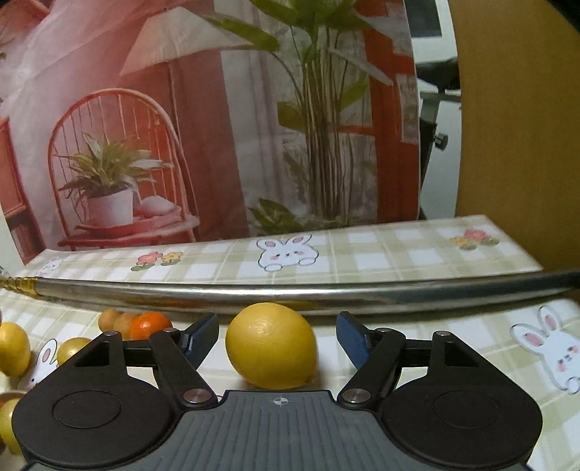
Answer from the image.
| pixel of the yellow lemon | (271,344) |
